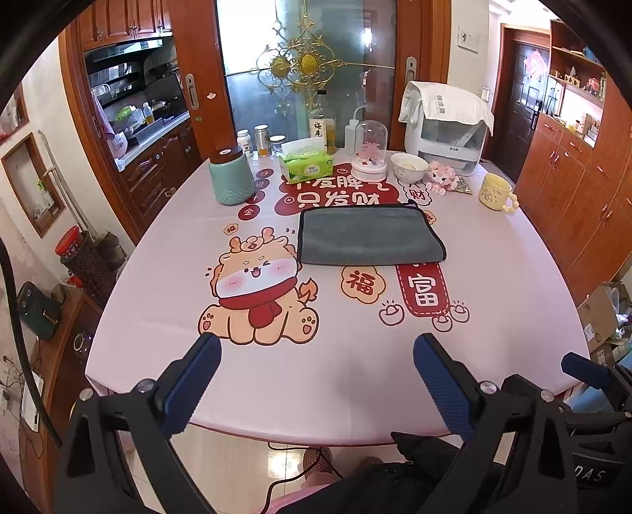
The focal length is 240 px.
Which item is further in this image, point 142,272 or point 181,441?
point 181,441

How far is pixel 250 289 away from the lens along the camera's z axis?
431mm

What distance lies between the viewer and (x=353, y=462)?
2.483 feet

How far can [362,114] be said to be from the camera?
743 mm

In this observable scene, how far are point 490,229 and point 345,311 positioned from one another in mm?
467

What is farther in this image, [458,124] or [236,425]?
[458,124]

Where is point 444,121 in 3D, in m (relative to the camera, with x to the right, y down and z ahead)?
(0.376, -0.423, 0.534)

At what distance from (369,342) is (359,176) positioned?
0.480m

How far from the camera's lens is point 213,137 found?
82.5 centimetres

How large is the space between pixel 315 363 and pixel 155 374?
0.917ft

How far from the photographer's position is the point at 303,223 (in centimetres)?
52.3

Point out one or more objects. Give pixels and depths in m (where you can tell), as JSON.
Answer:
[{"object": "green tissue pack", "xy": [306, 163], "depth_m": 0.620}, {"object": "white appliance", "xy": [449, 133], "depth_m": 0.600}, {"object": "white bowl", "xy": [408, 166], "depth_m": 0.636}, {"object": "grey towel", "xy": [369, 235], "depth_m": 0.488}, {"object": "glass dome", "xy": [371, 152]}, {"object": "yellow mug", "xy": [495, 193], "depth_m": 0.529}]

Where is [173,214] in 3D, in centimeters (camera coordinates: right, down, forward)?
(-40.6, -15.4, 60.8)

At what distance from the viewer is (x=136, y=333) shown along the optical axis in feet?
1.215

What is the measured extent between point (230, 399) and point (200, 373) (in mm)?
275

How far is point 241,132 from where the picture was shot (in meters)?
0.745

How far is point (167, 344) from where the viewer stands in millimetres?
360

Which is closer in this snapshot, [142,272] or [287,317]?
[287,317]
